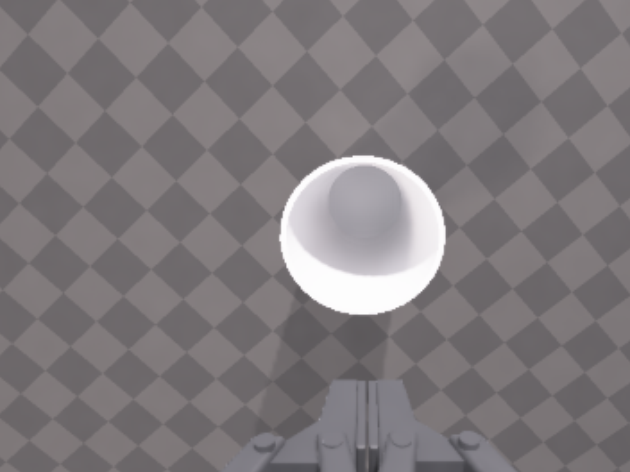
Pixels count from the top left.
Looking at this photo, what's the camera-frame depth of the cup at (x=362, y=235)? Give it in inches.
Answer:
13.9
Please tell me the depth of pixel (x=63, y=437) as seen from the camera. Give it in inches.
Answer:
17.4
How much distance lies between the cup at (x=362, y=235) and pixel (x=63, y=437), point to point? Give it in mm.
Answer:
335
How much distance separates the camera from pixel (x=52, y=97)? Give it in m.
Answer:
0.359
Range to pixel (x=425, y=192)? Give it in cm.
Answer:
23.3
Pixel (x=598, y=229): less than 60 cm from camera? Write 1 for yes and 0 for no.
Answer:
1
